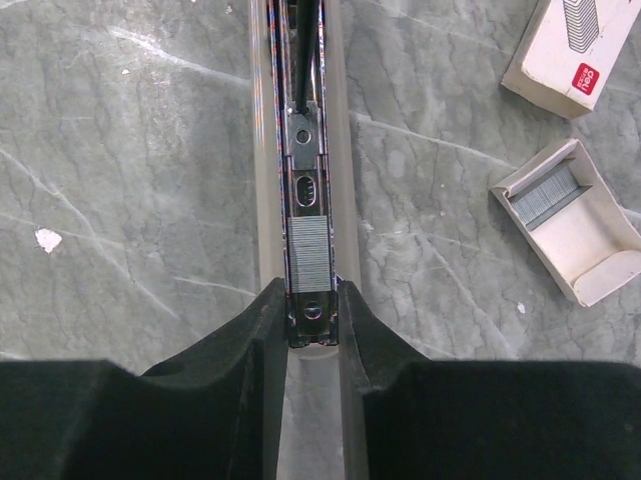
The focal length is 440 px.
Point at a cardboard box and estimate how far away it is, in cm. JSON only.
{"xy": [570, 45], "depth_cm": 14.4}
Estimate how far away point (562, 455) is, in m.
0.03
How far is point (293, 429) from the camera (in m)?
0.17
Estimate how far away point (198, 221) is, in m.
0.16
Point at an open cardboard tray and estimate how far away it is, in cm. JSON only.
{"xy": [598, 250], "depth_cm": 16.2}
